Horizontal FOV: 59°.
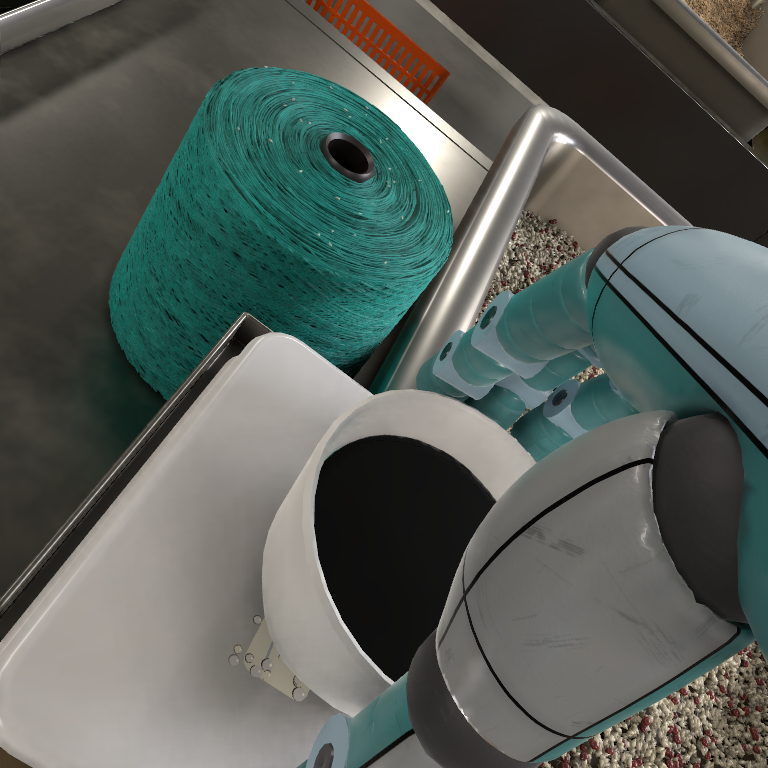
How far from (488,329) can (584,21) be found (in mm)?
1425

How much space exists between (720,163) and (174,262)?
1.430 m

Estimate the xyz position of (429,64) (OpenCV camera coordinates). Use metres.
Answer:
(0.125, -0.877, 1.865)

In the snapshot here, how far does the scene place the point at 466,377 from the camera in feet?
0.691

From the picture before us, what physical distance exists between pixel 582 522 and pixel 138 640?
5.53 inches

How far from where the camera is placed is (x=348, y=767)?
0.425 ft

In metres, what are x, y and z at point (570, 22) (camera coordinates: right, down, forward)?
(0.377, -0.731, 1.374)

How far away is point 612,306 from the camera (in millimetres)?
118

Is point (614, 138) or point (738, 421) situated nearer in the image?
point (738, 421)

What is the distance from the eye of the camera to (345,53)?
739 mm

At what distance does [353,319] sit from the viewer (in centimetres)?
35.6

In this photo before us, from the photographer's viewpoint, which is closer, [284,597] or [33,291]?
[284,597]

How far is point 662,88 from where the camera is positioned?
4.575 feet

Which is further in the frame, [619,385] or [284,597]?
[284,597]

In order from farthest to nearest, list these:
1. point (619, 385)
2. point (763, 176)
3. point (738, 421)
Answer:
point (763, 176) > point (619, 385) > point (738, 421)

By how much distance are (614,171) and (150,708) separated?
685 mm

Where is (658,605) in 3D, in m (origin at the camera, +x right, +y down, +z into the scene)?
(0.033, 0.027, 0.082)

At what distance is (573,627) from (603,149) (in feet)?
2.373

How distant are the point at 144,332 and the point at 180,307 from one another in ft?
0.136

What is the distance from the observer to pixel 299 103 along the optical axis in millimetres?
366

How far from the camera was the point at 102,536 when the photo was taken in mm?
191

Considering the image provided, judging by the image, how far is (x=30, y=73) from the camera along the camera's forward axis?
0.489 m

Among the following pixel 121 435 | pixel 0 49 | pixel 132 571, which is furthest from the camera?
pixel 0 49
